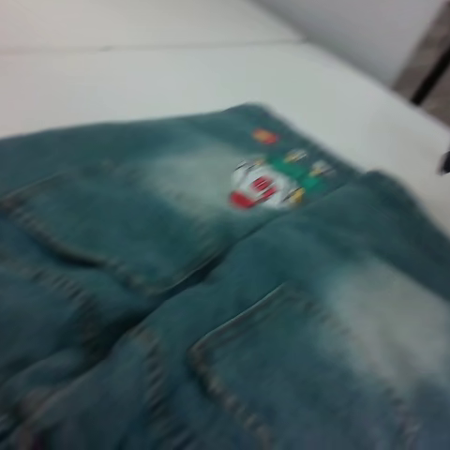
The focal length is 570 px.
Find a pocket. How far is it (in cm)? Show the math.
Position in the image: (100, 217)
Opposite edges: (25, 186), (208, 260)
Apparent size = sqrt((208 - 25)**2 + (260 - 186)**2) = 197 px
Real size ~ 12.9 cm
Distance = focal length * real size / apparent size = 570 * 12.9 / 197 = 37.3 cm
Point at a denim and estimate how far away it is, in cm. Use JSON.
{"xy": [107, 285], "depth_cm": 31.3}
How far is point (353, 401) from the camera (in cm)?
33.5
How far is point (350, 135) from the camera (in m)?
0.678
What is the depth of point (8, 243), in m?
0.326
